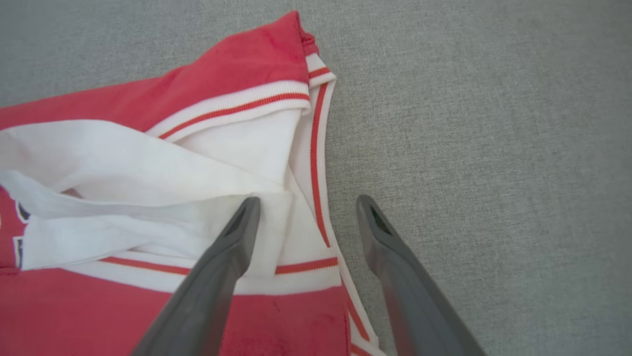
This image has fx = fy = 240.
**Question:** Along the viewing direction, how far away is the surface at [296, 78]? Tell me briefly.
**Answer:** Roughly 127 millimetres from the viewpoint.

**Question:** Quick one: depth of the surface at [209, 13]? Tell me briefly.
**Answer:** Somewhere near 166 millimetres.

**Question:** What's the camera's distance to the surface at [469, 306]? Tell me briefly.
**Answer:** Close to 114 millimetres.

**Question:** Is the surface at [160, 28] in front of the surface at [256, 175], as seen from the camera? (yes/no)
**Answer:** No.

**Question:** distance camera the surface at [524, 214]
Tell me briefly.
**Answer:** Approximately 119 millimetres.

